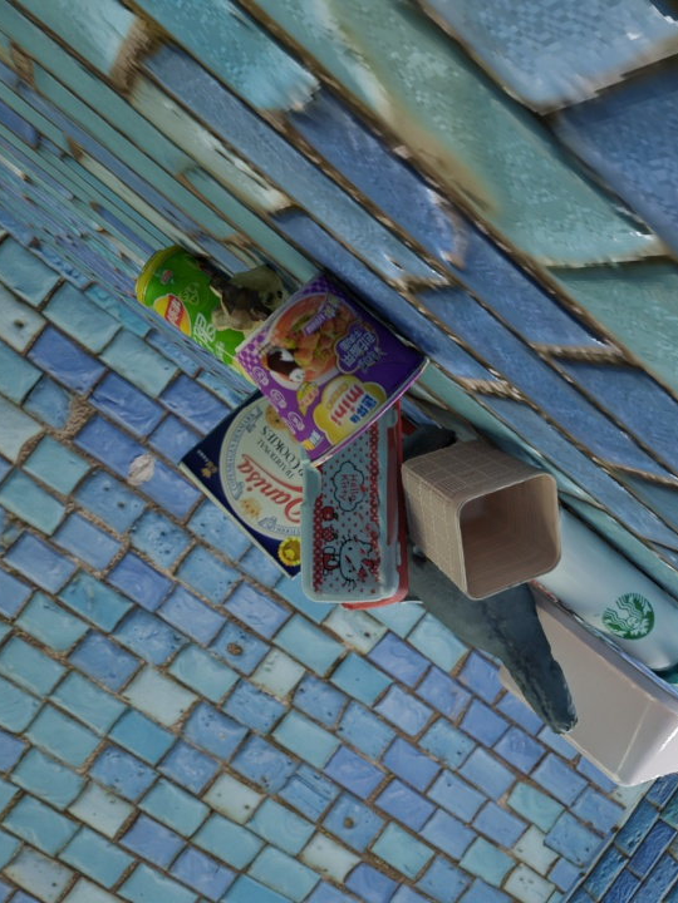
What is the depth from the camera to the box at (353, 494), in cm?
97.3
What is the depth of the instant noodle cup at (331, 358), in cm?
79.8
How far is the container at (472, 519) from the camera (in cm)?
93.1
